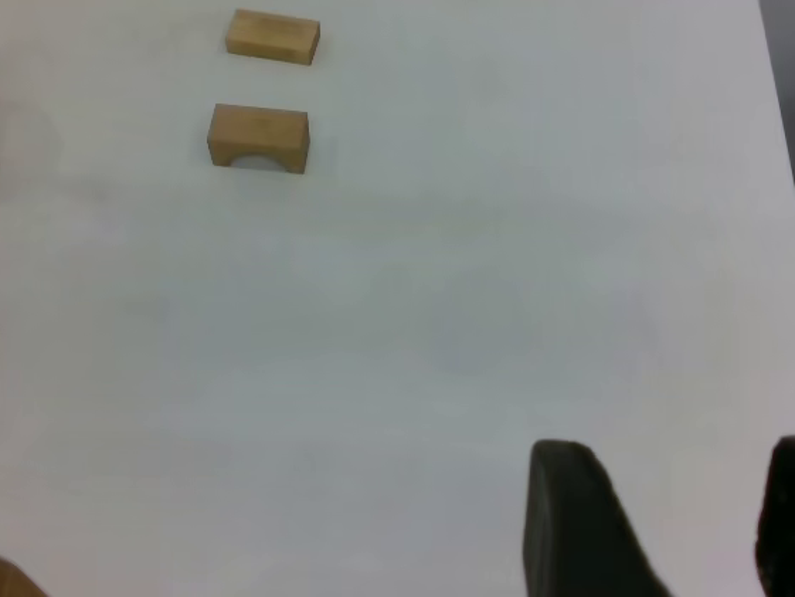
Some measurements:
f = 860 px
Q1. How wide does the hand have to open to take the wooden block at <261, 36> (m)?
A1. About 0.03 meters

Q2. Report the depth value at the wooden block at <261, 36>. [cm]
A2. About 60 centimeters

